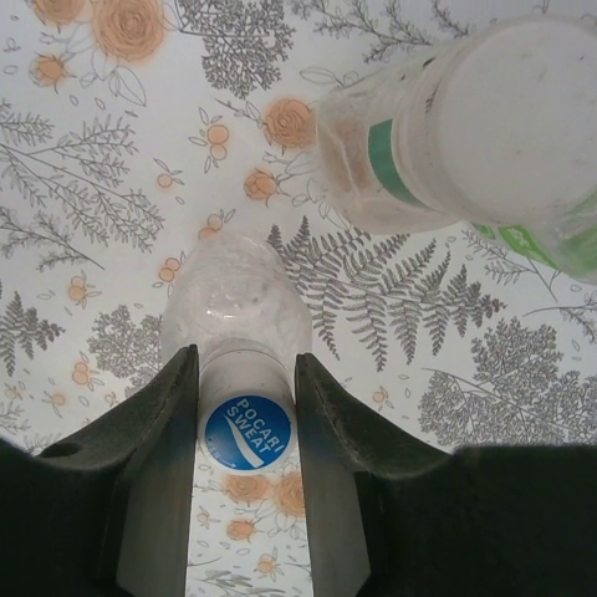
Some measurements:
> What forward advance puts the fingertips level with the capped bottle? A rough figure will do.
3 cm
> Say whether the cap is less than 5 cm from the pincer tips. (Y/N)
Y
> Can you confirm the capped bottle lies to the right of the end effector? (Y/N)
Y
